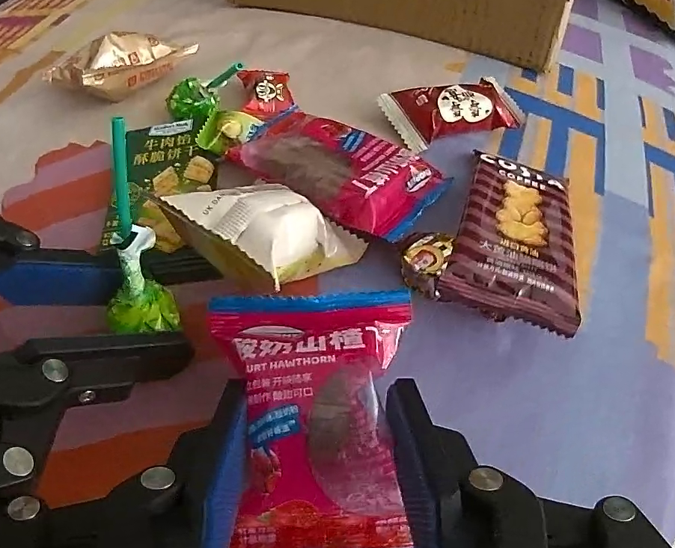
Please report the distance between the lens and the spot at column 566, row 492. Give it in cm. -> 11.7 centimeters
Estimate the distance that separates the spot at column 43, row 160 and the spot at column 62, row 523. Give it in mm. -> 206 millimeters
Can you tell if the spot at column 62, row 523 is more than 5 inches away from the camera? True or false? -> false
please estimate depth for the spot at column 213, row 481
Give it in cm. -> 7.7 centimeters
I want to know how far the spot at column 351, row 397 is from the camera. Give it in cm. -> 11.3 centimeters
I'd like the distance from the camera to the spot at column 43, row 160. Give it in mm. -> 205 millimeters
